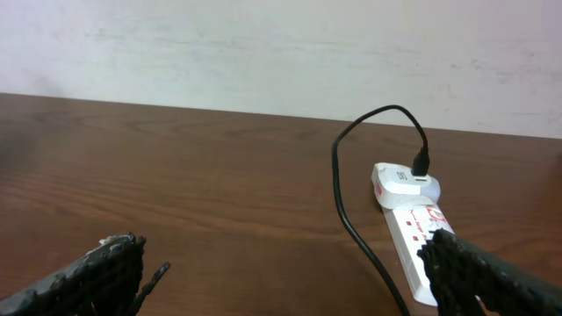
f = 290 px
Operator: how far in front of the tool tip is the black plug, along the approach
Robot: 9.0 in
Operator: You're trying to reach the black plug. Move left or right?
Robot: right
